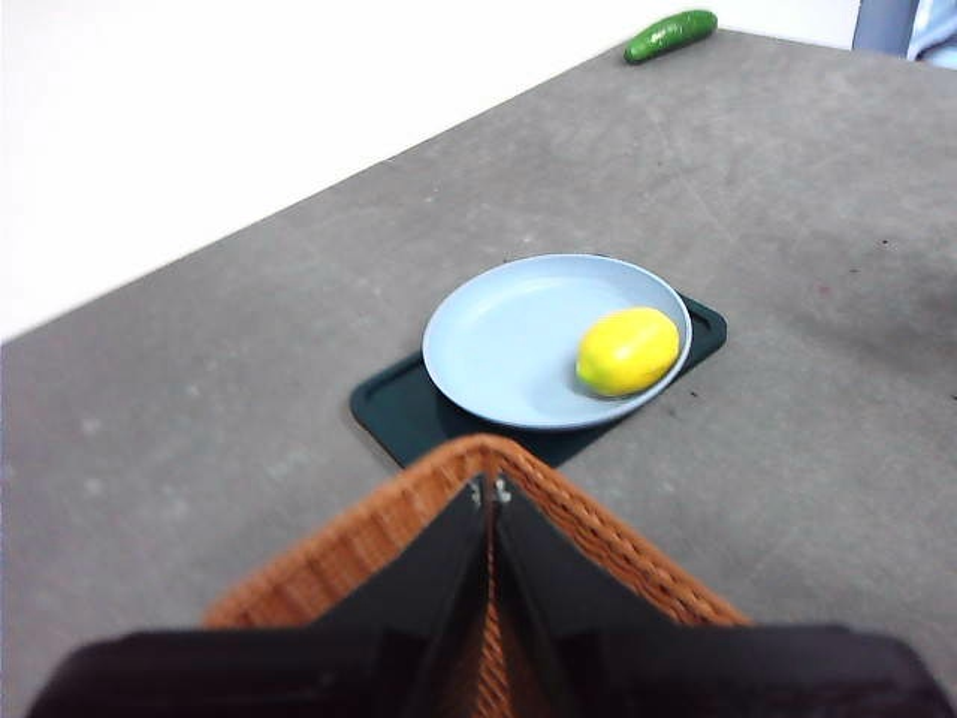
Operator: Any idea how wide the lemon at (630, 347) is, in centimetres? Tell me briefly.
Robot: The breadth of the lemon at (630, 347) is about 7.3 centimetres.
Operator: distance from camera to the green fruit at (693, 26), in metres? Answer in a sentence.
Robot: The range from the camera to the green fruit at (693, 26) is 0.987 metres.
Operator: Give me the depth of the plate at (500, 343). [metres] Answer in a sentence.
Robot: The plate at (500, 343) appears at a camera distance of 0.557 metres.
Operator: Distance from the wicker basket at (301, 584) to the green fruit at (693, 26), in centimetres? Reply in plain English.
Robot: Straight-line distance, the green fruit at (693, 26) to the wicker basket at (301, 584): 95.5 centimetres.
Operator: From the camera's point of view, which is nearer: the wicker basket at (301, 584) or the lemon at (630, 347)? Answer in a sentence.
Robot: Weighing the wicker basket at (301, 584) against the lemon at (630, 347) for camera distance, the nearer is the wicker basket.
